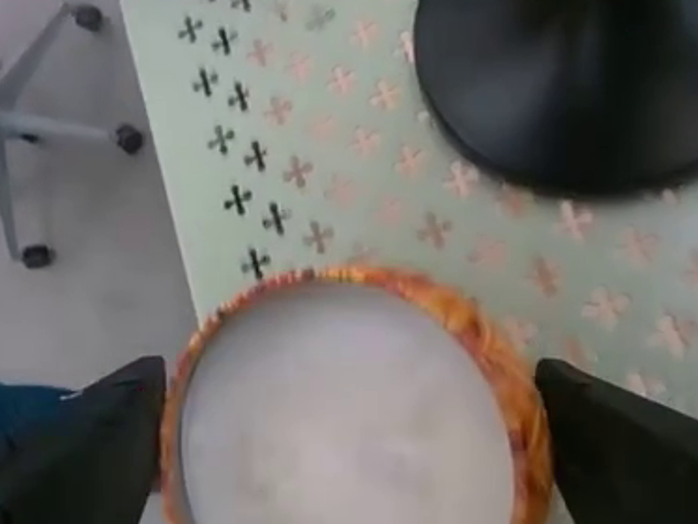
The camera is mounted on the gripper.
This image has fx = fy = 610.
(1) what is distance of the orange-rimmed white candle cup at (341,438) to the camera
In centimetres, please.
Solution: 8.1 centimeters.
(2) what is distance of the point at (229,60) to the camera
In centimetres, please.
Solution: 14.0 centimeters.
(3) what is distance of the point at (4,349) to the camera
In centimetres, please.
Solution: 149.1 centimeters.
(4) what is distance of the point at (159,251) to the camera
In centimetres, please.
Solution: 134.3 centimeters.
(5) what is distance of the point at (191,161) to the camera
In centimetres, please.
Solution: 14.0 centimeters.
